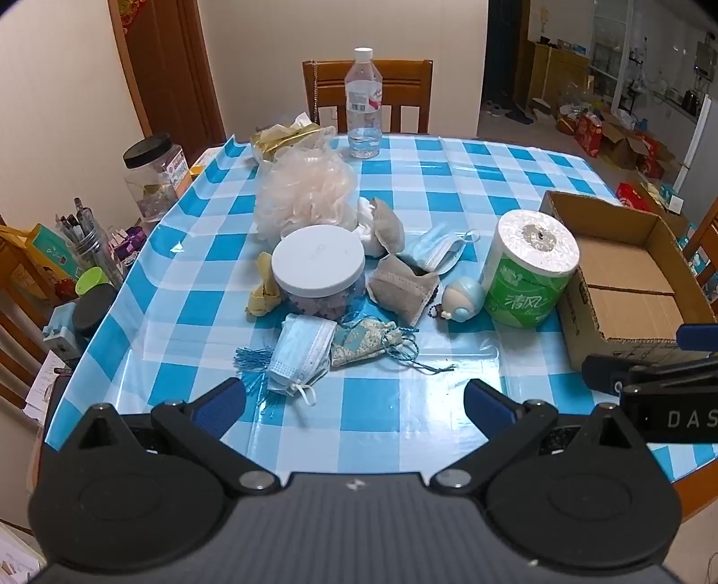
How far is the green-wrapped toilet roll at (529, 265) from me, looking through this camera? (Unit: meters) Approximately 0.289 meters.
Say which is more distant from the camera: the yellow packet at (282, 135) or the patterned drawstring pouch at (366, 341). The yellow packet lies farther out.
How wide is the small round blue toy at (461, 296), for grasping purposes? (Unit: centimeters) Probably around 4.7 centimeters.
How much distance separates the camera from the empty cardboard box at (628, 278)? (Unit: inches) Depth: 14.9 inches.
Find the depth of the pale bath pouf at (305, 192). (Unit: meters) 0.380 meters from the camera.
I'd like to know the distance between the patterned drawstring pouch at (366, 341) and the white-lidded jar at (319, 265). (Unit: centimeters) I get 9.0 centimeters.
